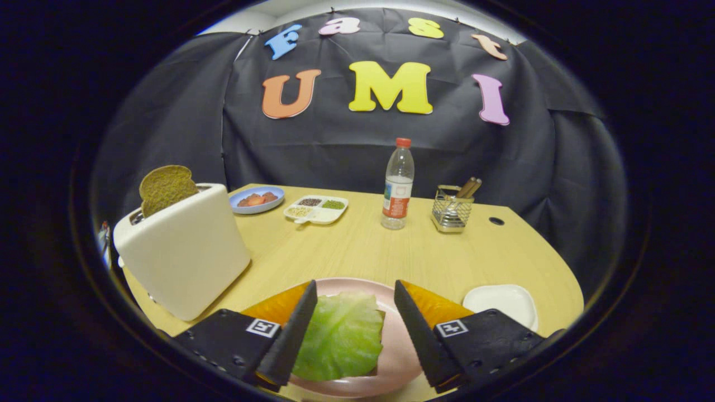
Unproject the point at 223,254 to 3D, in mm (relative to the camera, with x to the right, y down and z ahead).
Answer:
(-207, 86, 195)

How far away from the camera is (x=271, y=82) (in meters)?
0.63

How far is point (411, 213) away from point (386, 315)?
15.26 inches

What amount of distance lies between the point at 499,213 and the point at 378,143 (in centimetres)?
58.7

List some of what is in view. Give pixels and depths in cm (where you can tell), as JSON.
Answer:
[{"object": "bottle", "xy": [397, 187], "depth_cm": 38.6}, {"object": "slice", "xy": [166, 188]}, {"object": "white tray", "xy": [505, 301]}, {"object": "pink plate", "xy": [399, 357]}, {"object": "toaster", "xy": [184, 251]}]

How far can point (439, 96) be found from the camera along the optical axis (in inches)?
23.29

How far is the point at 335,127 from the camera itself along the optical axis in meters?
0.71

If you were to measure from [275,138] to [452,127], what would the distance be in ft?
2.68

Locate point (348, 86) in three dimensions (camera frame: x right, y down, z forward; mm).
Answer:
(-62, -602, 634)

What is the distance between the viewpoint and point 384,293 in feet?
0.69

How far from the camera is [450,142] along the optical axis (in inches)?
26.08

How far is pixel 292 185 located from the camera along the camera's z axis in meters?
0.82

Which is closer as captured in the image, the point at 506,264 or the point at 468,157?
the point at 506,264

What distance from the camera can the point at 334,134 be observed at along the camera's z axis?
0.72 m

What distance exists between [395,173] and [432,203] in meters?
0.32

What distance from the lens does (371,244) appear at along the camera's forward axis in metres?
0.36

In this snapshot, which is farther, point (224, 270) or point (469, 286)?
point (469, 286)

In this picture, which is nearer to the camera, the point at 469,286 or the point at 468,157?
the point at 469,286
